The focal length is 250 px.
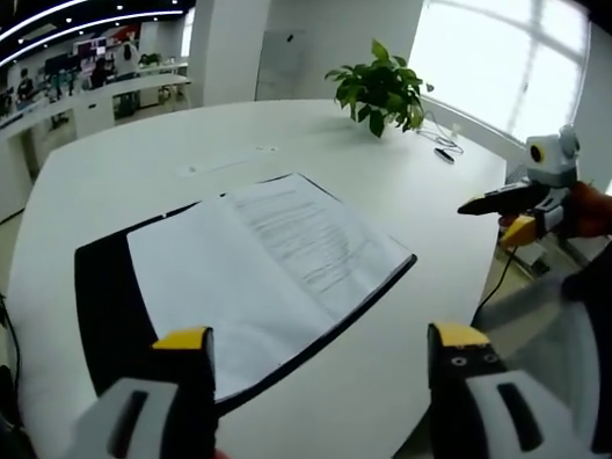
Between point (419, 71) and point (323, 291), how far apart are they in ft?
8.505

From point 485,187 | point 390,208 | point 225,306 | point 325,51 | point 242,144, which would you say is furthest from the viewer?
point 325,51

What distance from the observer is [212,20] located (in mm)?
1734

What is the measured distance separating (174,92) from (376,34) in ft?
13.457

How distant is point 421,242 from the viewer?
42.1cm

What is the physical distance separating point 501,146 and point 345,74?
1847mm

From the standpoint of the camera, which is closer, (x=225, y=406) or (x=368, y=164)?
(x=225, y=406)

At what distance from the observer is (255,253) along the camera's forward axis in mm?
338

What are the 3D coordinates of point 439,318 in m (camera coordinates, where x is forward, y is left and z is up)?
(0.295, -0.188, -0.129)

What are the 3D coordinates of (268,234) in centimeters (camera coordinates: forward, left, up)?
(36.8, 5.7, -0.8)

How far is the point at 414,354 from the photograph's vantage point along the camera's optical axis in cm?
25.2

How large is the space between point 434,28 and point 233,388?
9.395ft

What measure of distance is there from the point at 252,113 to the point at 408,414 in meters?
1.053

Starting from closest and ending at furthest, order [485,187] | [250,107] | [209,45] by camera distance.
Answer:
1. [485,187]
2. [250,107]
3. [209,45]

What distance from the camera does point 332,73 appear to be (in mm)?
759

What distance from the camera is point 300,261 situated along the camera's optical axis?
0.336m

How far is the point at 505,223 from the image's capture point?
0.265m

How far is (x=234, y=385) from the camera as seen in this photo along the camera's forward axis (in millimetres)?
201

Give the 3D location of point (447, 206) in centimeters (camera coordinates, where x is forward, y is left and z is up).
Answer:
(55.0, -36.3, 5.5)

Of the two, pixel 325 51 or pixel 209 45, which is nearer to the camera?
pixel 209 45

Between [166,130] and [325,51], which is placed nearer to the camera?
[166,130]

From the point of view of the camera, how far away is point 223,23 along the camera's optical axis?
6.047 ft

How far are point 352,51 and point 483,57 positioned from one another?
146.9 centimetres
